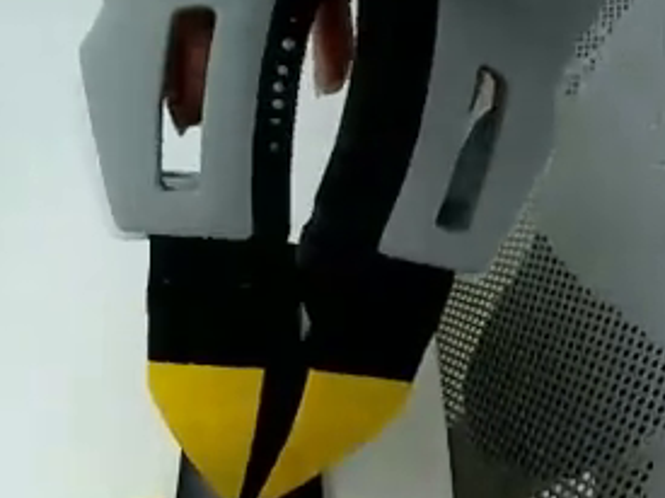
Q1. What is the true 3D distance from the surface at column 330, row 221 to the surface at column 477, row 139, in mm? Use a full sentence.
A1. In the real scene, the surface at column 330, row 221 and the surface at column 477, row 139 are separated by 31 mm, point to point.

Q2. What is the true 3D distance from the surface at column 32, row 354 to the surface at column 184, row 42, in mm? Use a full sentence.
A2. In the real scene, the surface at column 32, row 354 and the surface at column 184, row 42 are separated by 122 mm, point to point.

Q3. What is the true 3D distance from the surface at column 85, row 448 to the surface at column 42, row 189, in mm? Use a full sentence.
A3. In the real scene, the surface at column 85, row 448 and the surface at column 42, row 189 are separated by 120 mm, point to point.

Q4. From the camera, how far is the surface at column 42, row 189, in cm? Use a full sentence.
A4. Seen from the camera, the surface at column 42, row 189 lies at a depth of 19.3 cm.

